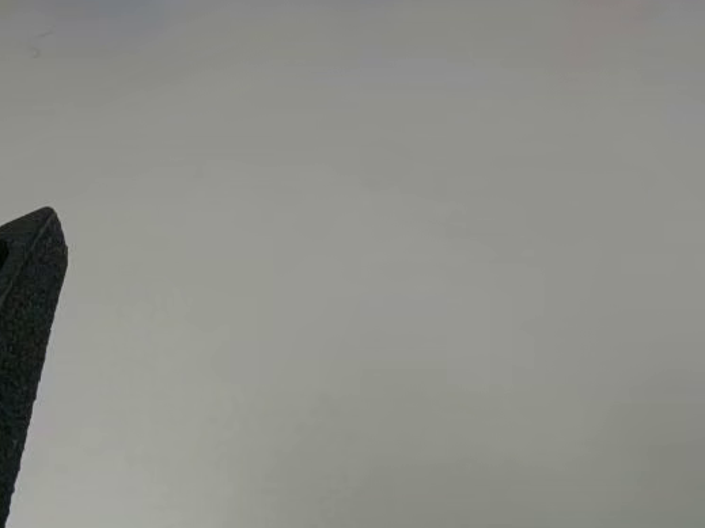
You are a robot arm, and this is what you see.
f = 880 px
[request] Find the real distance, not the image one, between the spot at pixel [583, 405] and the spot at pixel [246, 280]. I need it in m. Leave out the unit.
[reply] 0.120
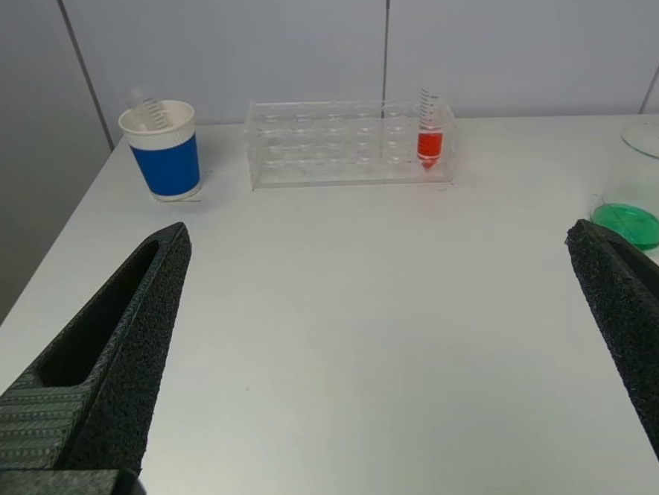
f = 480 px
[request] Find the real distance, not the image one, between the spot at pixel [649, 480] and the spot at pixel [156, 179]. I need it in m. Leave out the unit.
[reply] 0.511
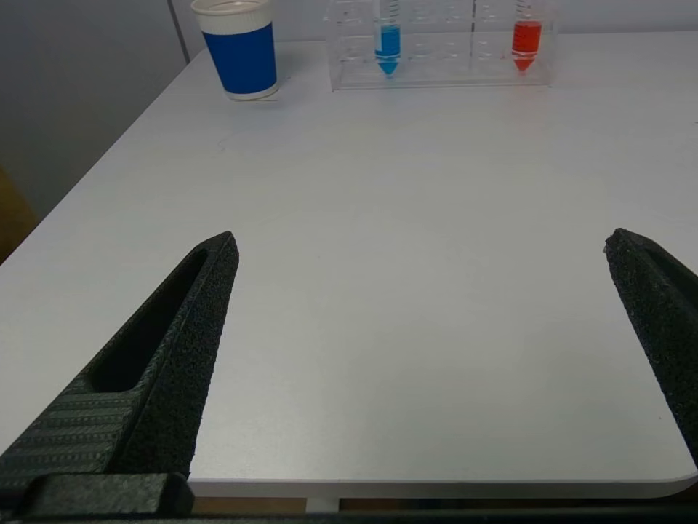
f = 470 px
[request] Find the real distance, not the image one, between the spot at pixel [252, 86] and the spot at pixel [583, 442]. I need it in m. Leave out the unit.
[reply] 0.450
